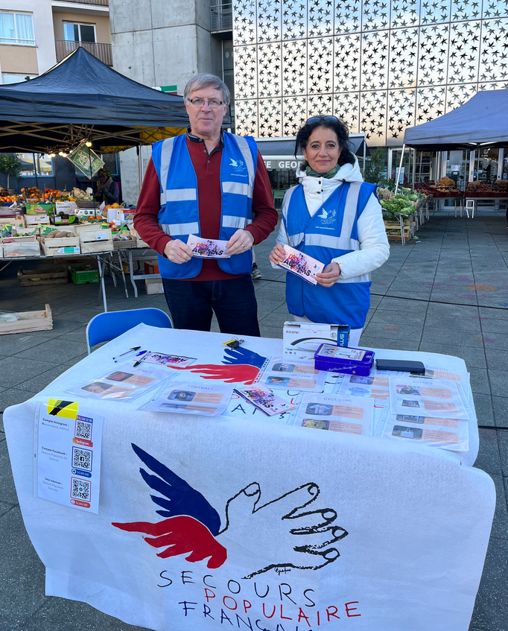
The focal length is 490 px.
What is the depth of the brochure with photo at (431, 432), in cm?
141.2
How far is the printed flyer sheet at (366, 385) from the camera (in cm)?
170.5
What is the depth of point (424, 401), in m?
1.601
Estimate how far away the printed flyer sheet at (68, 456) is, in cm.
166.1
